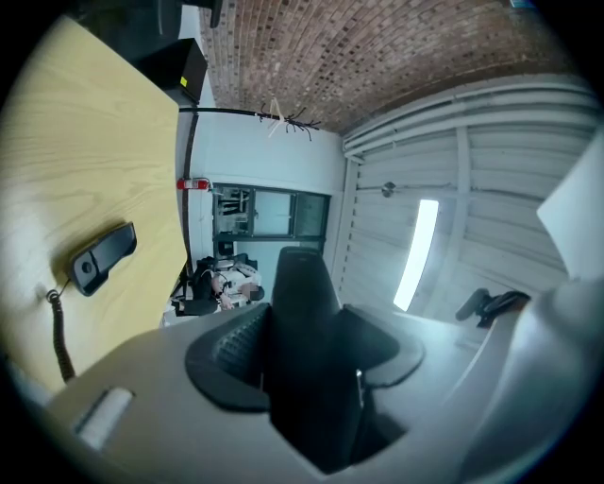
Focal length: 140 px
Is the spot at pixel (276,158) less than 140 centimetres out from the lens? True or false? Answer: False
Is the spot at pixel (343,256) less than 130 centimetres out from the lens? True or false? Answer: False
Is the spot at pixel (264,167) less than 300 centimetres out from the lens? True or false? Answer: True
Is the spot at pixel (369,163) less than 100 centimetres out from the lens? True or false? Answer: False
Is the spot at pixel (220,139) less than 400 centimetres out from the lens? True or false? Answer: True
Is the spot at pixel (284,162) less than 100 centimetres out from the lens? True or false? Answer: False
